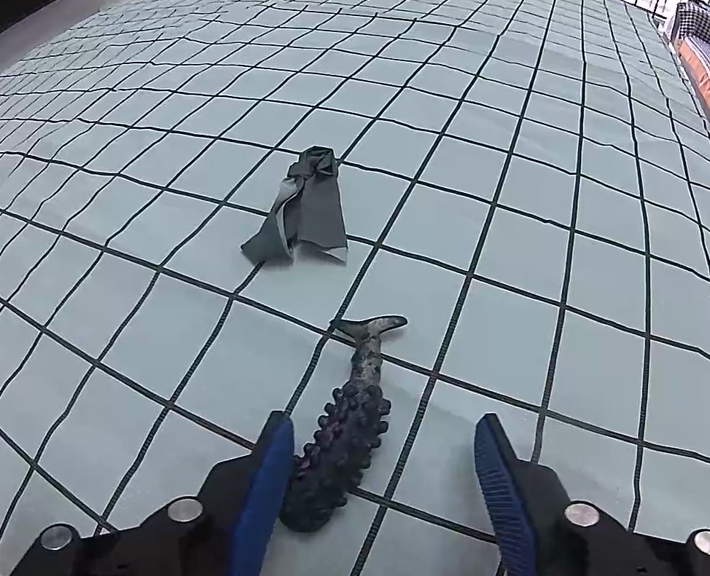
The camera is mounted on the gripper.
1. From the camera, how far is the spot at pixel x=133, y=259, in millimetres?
183 mm.
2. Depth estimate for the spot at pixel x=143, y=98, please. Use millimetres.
287 mm.
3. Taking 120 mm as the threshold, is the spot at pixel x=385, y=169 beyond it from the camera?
Yes.
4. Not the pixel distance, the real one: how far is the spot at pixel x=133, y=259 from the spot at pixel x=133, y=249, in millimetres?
7 mm.
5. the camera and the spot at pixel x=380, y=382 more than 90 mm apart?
Yes.
